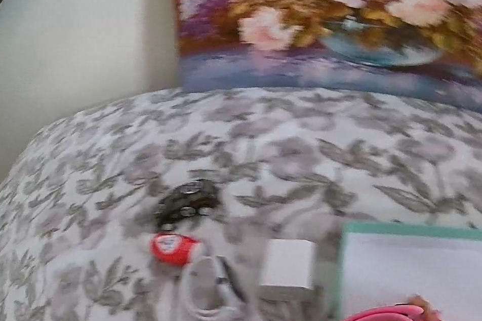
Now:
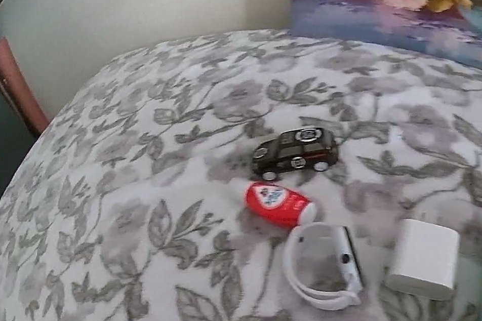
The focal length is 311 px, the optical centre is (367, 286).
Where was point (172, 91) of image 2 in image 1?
[90, 162]
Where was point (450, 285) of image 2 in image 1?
[309, 286]
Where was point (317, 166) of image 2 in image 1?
[201, 211]
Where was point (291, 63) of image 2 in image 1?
[184, 120]
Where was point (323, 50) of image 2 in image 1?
[210, 103]
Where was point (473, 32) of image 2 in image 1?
[335, 57]
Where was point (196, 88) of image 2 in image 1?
[109, 157]
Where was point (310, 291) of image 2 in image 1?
[202, 312]
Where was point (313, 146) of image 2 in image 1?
[196, 196]
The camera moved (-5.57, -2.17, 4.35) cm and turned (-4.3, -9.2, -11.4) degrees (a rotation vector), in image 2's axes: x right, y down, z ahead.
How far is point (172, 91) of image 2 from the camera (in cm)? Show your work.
In image 1: (90, 162)
Lens distortion: too large to triangulate
Estimated depth ≈ 29.3 cm
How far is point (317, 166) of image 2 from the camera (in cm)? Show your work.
In image 1: (201, 211)
Lens distortion: too large to triangulate
Estimated depth ≈ 23.8 cm
